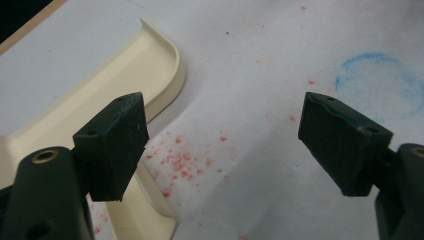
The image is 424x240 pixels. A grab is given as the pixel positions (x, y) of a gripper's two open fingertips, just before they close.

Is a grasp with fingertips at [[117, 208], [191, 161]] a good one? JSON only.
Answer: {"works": true}

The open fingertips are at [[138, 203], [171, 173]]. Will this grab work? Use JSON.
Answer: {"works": true}

